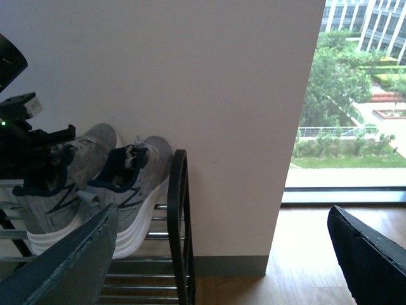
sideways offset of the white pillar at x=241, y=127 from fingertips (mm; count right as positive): 70
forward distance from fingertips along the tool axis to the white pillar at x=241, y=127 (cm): 40.7
